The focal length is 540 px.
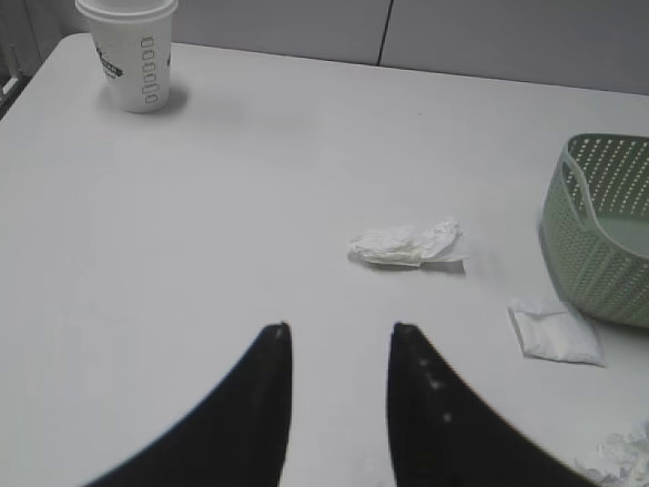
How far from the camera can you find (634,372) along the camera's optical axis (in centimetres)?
43.1

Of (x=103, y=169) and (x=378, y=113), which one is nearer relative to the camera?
(x=103, y=169)

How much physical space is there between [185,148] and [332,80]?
0.222m

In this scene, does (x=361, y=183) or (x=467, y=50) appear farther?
(x=467, y=50)

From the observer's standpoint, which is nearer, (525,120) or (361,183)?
(361,183)

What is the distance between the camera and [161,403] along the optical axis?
0.369 metres

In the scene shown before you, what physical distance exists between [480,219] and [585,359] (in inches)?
6.40

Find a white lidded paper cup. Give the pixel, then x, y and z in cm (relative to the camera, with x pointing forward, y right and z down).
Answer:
[129, 41], at (51.5, -18.5, -19.2)

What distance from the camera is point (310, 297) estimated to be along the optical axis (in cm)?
44.2

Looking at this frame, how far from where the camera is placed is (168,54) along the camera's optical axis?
55.9 centimetres

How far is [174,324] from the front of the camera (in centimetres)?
40.9

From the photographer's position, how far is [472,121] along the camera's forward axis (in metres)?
0.651

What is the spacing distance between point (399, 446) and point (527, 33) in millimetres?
687

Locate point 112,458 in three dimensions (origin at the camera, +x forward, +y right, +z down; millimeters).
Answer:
(342, -129, 131)

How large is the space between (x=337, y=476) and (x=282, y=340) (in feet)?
0.904

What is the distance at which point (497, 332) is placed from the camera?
440 millimetres

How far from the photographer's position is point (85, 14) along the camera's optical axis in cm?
49.8

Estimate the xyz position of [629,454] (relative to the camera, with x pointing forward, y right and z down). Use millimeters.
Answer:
(371, 204, 141)
